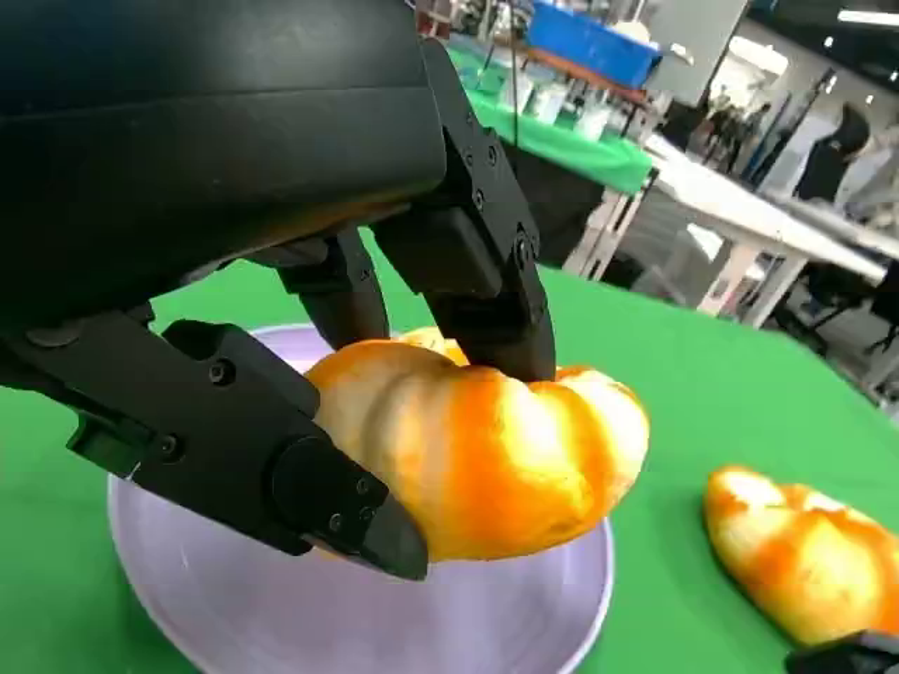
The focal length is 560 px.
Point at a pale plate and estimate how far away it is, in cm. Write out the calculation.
Position in the image: (184, 591)
Edges: (126, 573), (604, 614)
Span in pixels = sqrt((604 - 126)^2 + (614 - 573)^2) = 480 px
True span ≈ 15.9 cm
Depth = focal length * true span / span in pixels = 560 * 15.9 / 480 = 18.6 cm
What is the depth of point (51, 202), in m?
0.051
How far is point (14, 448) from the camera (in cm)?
20.3
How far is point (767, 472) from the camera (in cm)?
37.7
